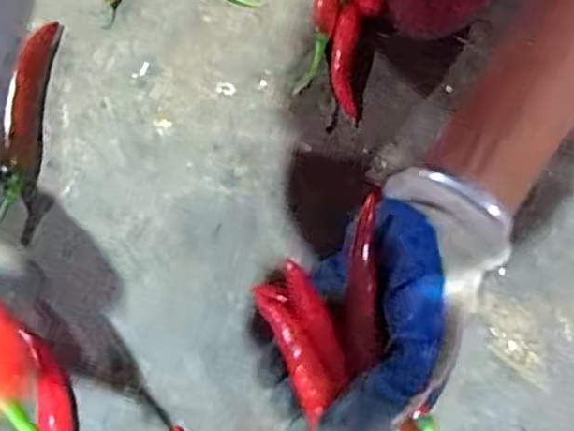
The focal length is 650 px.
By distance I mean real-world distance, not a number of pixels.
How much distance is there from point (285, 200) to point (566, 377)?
0.196 meters

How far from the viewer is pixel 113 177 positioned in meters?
0.425

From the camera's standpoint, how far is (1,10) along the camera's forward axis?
18.63 inches

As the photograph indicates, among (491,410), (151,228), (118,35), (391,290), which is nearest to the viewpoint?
(391,290)

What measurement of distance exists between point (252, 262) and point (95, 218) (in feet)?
0.334

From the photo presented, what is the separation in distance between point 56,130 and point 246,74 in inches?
5.09

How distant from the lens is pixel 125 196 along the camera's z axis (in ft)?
1.379

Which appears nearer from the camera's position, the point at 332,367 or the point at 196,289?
the point at 332,367

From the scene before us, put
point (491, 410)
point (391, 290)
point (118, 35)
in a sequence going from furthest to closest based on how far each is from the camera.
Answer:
point (118, 35)
point (491, 410)
point (391, 290)

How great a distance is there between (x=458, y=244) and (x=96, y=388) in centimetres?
22.0

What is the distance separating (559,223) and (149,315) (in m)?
0.256

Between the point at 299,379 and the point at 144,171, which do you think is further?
the point at 144,171

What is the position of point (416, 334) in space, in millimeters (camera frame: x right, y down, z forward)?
(57, 52, 288)

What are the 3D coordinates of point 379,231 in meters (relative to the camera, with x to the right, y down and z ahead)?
(0.045, 0.007, 0.310)

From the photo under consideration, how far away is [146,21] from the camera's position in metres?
0.463

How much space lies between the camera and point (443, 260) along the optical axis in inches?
11.52

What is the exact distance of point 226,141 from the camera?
0.429 metres

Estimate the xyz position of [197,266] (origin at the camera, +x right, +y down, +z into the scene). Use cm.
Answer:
(-5.3, 3.0, 40.3)

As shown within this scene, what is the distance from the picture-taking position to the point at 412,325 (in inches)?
11.50

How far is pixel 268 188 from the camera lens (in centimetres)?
41.8

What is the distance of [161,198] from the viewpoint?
417 millimetres

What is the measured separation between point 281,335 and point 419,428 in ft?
0.252

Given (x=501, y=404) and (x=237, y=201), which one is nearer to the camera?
(x=501, y=404)
